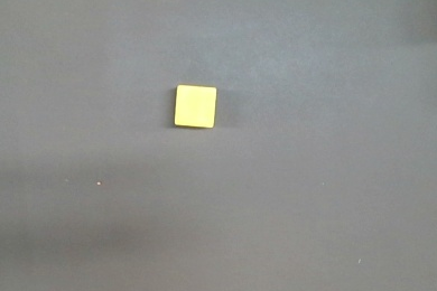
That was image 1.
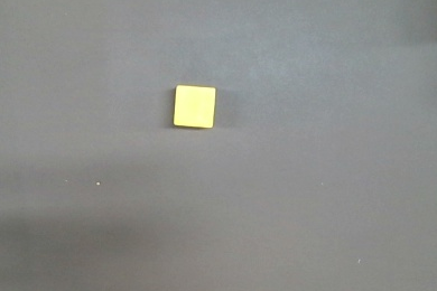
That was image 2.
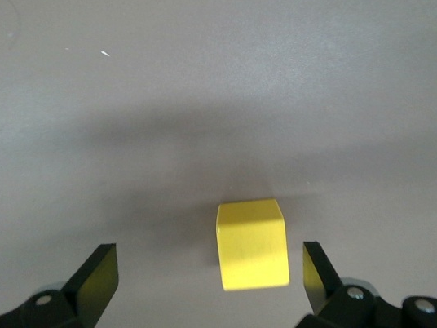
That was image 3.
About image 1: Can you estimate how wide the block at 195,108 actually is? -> about 5.2 centimetres
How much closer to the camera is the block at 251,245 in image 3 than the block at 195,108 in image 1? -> 32.1 centimetres
